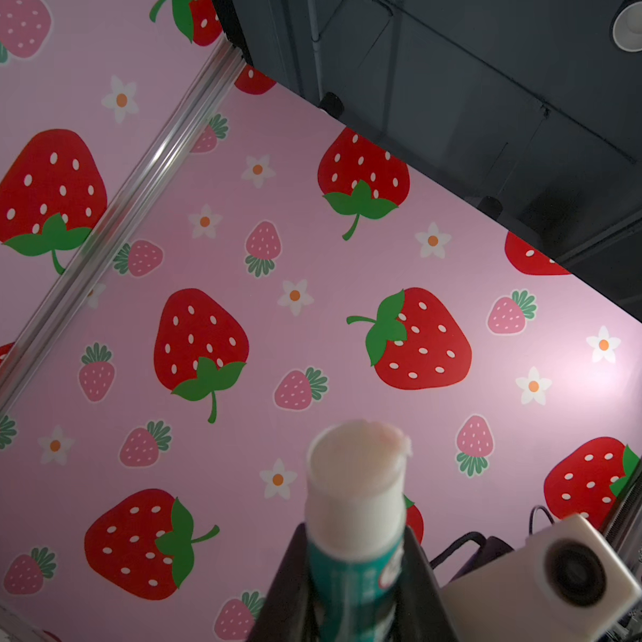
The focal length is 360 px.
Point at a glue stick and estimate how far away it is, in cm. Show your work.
Location: (359, 453)
Endpoints: (306, 529), (402, 534)
Size in pixels = sqrt((402 - 306)**2 + (534 - 529)**2) = 96 px
True size ~ 1.9 cm
Distance = focal length * true size / size in pixels = 360 * 1.9 / 96 = 7.1 cm
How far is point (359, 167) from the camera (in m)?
0.66
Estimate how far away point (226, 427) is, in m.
0.61
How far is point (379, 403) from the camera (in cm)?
62.0
